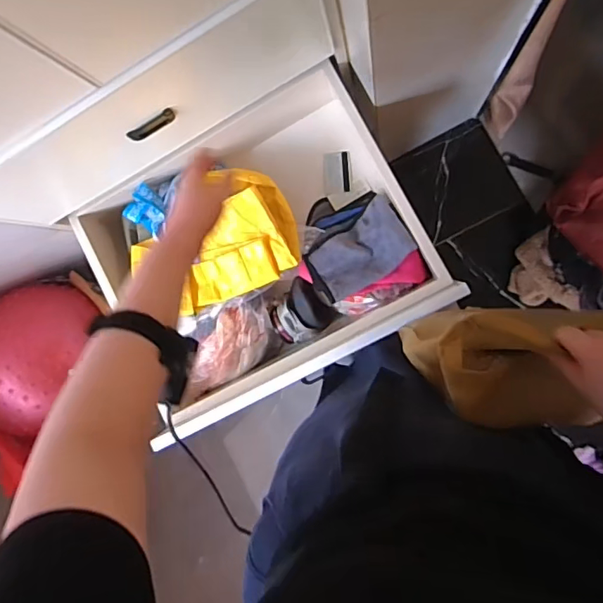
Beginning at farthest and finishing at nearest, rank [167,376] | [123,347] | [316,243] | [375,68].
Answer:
[316,243] > [375,68] > [167,376] > [123,347]

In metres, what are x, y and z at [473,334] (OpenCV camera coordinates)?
(0.172, 0.029, 0.520)

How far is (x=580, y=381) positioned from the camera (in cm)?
48.3

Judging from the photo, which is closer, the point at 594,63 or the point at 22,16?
the point at 22,16

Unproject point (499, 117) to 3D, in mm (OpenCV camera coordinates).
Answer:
(520, -489, 1308)

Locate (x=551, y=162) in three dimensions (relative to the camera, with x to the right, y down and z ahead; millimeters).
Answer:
(797, -451, 1607)

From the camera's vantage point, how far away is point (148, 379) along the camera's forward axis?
1.481 feet

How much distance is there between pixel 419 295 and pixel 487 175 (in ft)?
2.33

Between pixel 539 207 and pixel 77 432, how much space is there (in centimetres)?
128.4

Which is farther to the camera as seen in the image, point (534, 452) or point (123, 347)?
point (534, 452)

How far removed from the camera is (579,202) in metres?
1.10

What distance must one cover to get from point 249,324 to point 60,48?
23.74 inches

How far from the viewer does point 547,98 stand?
5.071 feet

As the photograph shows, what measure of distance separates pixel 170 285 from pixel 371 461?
0.26 m

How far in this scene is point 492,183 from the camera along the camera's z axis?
55.50 inches

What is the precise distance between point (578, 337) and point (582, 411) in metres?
0.07

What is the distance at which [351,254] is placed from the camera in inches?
37.63

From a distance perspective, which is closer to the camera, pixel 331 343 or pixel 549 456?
pixel 549 456

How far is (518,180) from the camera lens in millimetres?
1404

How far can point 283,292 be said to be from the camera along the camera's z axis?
3.502ft

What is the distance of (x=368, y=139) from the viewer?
86.8 centimetres

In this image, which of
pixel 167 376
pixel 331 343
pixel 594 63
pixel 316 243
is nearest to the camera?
pixel 167 376

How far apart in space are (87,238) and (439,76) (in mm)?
744
